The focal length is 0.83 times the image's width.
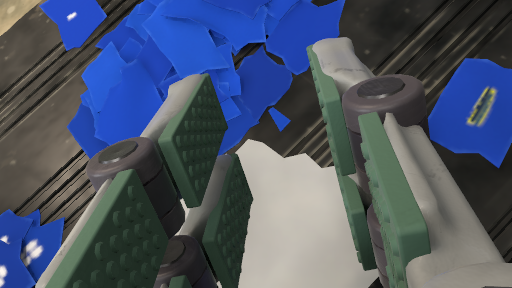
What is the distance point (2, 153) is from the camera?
26.4cm

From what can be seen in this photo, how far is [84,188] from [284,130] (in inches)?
4.58

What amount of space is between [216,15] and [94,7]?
9.7 centimetres

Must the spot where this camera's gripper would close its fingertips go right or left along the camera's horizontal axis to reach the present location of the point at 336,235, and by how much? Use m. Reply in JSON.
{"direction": "right", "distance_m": 0.030}

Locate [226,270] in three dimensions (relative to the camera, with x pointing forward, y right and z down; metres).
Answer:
(0.115, -0.008, 0.034)

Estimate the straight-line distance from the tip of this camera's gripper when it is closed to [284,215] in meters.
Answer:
0.079

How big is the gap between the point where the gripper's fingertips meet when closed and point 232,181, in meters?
0.018

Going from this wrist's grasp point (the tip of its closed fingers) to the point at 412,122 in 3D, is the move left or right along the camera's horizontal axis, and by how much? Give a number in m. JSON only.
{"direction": "right", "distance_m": 0.023}

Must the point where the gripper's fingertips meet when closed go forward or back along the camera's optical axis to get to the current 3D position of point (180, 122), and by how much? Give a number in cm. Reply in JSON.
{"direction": "back", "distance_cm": 2.5}

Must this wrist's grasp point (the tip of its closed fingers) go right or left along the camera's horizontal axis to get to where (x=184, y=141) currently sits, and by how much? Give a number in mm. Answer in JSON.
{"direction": "left", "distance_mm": 23}

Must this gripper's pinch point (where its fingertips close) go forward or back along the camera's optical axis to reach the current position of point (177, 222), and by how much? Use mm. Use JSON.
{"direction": "back", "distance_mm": 30}

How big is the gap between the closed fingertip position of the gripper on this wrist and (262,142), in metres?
0.091

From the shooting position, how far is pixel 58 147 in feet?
0.834

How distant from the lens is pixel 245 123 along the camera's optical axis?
0.743 ft

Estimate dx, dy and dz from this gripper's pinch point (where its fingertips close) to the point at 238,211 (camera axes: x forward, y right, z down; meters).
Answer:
(0.005, -0.012, 0.018)

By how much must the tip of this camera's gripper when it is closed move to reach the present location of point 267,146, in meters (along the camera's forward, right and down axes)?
(0.089, 0.000, -0.002)

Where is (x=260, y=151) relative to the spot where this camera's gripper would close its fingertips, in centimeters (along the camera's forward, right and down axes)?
(8.9, -0.4, 0.1)

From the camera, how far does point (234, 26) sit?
25.1 cm

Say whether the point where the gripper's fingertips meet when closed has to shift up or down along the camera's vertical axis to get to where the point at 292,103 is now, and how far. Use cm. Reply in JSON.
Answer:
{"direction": "up", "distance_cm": 2.4}

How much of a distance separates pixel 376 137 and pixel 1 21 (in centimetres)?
149.9
